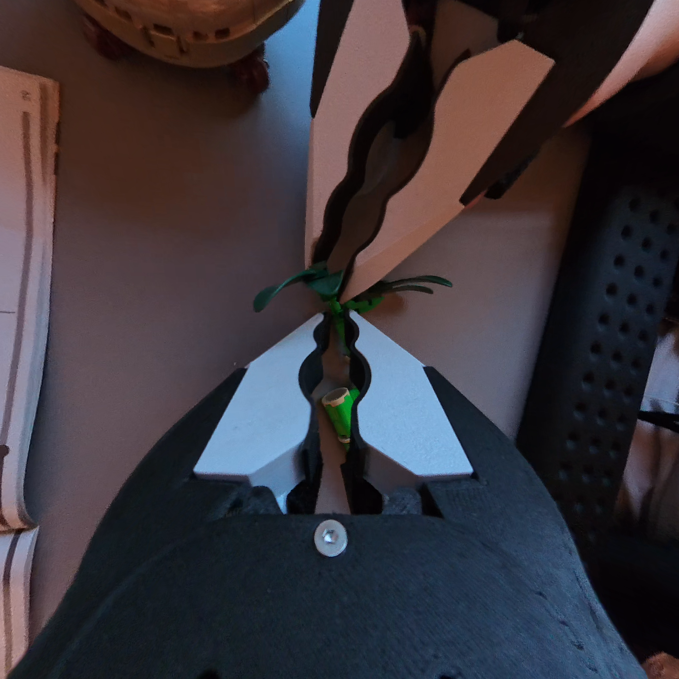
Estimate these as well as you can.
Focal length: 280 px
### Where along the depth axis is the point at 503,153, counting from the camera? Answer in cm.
Approx. 9.0 cm

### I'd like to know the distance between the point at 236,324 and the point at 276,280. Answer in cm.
Approx. 3.1 cm

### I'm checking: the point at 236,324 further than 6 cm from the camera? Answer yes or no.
Yes

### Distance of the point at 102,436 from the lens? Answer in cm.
Approx. 13.4 cm

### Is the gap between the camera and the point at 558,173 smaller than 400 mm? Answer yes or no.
Yes

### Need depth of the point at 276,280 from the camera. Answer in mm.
Approx. 153 mm

